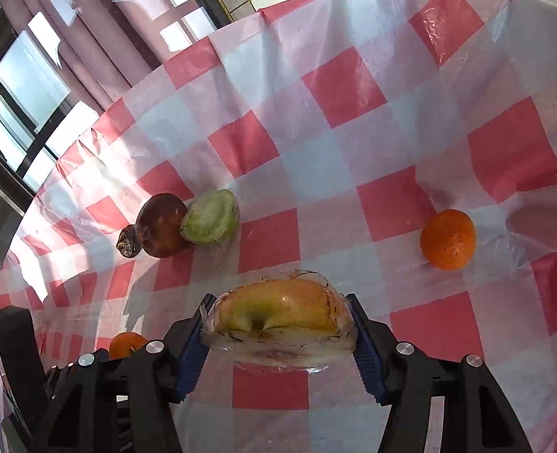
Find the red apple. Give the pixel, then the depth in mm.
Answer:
(160,225), 220 mm

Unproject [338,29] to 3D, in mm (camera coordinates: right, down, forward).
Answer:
(49, -163, 152)

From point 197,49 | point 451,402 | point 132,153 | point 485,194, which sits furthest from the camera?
point 132,153

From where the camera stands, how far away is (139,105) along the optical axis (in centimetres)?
19.7

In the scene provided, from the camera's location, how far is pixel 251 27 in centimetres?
15.8

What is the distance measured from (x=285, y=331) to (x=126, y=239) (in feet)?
0.938

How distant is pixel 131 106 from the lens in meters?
0.196

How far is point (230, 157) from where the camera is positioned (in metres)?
0.244

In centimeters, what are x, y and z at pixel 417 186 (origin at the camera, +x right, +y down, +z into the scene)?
(11.1, -3.3, 17.4)

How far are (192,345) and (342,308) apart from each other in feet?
0.200

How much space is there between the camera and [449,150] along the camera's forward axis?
0.443 feet

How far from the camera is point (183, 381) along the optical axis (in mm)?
68

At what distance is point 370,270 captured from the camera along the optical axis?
0.165 m

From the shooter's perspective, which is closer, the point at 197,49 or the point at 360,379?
the point at 360,379

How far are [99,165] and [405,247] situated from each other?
326 mm

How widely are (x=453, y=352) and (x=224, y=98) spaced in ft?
0.866

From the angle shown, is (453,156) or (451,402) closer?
(451,402)

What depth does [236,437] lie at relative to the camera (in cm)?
12.6
